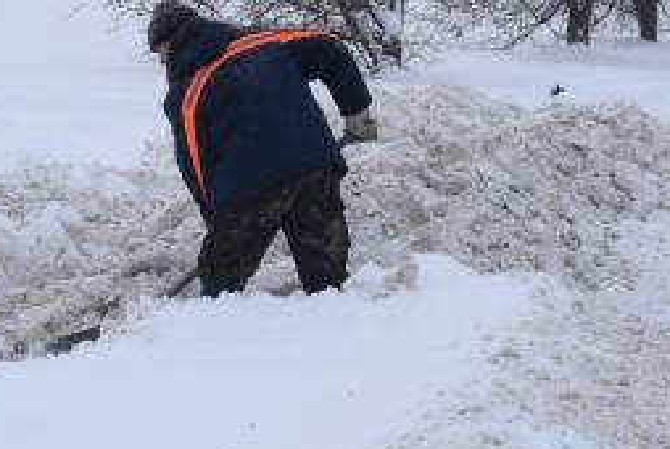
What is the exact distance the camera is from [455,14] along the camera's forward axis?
27.8 meters

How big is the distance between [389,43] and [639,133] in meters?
9.33

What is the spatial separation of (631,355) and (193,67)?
8.23ft

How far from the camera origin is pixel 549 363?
22.0 feet

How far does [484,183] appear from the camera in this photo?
1053 cm

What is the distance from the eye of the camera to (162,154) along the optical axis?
1384 cm

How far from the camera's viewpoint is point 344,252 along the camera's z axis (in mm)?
8674

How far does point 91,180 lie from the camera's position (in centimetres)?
1198

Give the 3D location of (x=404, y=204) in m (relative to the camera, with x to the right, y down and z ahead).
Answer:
(0.33, -0.10, 9.82)

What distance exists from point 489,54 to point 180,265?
58.7ft

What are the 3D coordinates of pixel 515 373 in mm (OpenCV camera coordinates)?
(575, 475, 6560)

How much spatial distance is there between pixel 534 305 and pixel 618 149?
6077 millimetres

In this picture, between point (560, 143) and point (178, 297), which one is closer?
point (178, 297)

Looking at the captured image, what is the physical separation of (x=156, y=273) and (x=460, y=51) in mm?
17945

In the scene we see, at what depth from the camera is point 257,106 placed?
335 inches

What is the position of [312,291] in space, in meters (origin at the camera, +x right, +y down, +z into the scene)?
(-0.10, 0.28, 8.61)

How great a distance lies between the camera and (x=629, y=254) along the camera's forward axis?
11293mm

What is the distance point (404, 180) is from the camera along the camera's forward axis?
10.0 metres

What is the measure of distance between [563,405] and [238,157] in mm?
2640

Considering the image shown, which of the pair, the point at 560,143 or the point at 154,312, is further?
the point at 560,143
